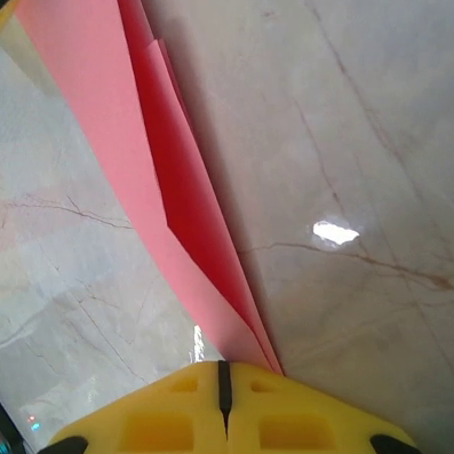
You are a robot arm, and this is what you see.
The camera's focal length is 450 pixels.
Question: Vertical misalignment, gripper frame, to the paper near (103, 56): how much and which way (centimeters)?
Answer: up 6.2 cm

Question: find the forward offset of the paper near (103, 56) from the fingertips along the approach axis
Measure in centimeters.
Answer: 2.4 cm

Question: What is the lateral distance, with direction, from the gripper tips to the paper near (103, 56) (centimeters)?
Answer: left 2.4 cm

